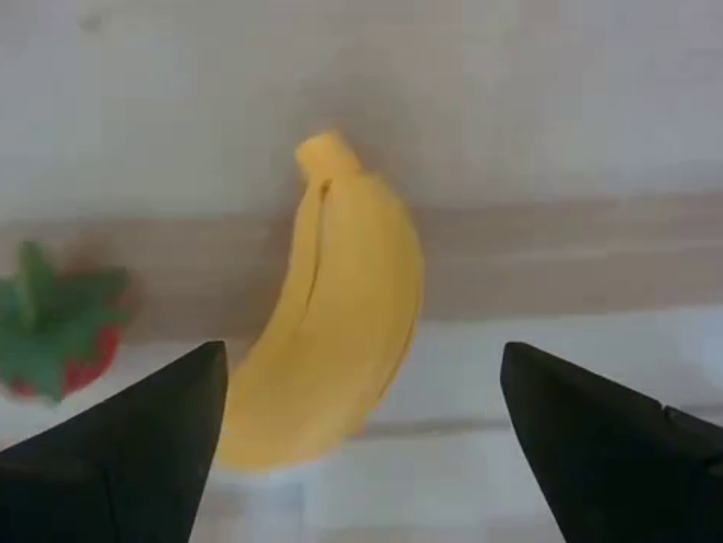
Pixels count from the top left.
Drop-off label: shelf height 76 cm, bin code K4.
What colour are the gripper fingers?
Black.
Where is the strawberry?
The strawberry is next to the banana, on its left.
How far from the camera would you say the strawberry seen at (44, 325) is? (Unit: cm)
About 10.6 centimeters.
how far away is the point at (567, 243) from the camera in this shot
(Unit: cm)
About 14.3 centimeters.
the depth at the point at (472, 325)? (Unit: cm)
About 15.1 centimeters.
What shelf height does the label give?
The label gives a shelf height of 76 cm.
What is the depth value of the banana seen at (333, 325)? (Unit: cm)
About 11.0 centimeters.
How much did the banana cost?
Can't tell from the photo.
